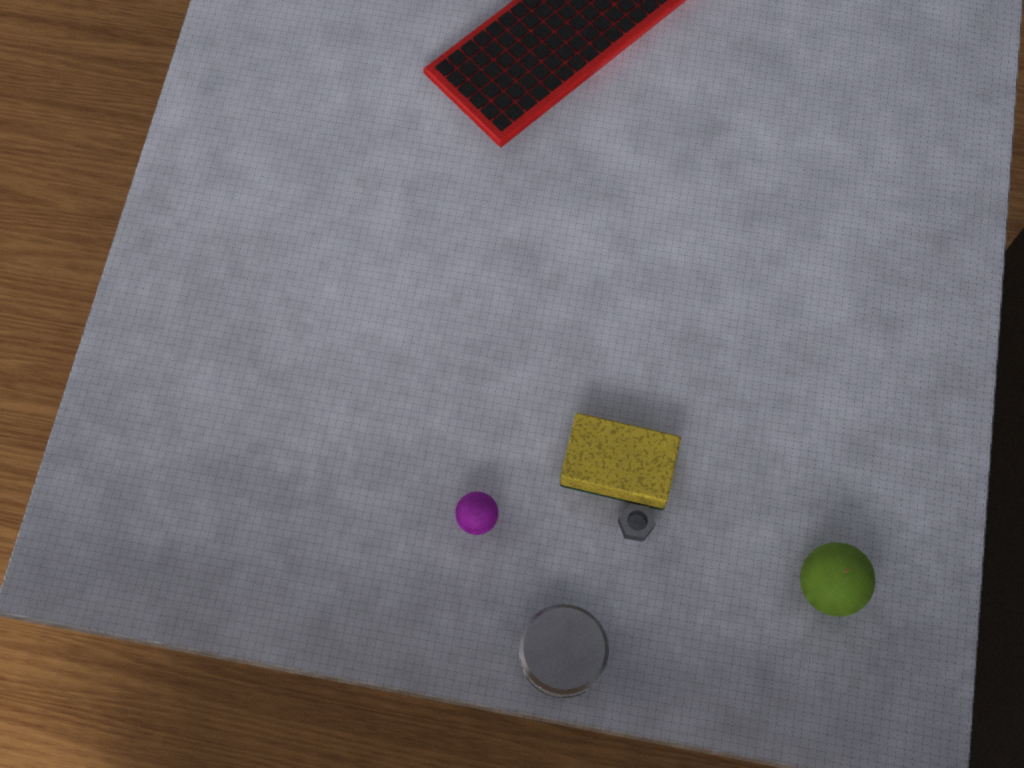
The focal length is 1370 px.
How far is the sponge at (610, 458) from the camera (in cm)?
134.5
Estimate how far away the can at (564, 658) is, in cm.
126.7
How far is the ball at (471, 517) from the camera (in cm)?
137.0
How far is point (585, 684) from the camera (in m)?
1.28
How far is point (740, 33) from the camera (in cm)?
157.2
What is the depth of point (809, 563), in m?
1.31
